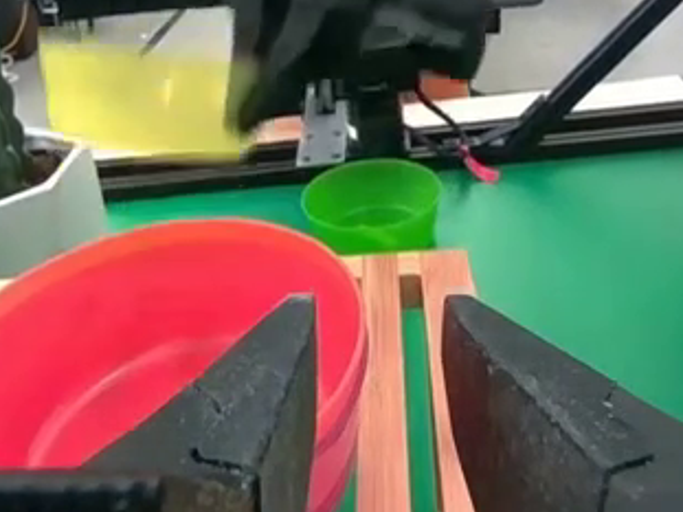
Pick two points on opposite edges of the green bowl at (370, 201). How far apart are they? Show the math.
True size ≈ 12.0 cm
Edge pixels: (304, 210), (438, 202)
Apparent size = √((438 − 304)² + (210 − 202)²) = 134 px
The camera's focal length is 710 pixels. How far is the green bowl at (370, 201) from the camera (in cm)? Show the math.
Distance from the camera = focal length × true size / apparent size = 710 × 12.0 / 134 = 63.6 cm
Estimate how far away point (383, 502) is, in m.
0.20
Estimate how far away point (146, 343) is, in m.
0.23
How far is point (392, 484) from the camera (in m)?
0.20
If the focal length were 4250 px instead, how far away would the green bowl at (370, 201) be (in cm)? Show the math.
Distance from the camera = focal length × true size / apparent size = 4250 × 12.0 / 134 = 380.6 cm
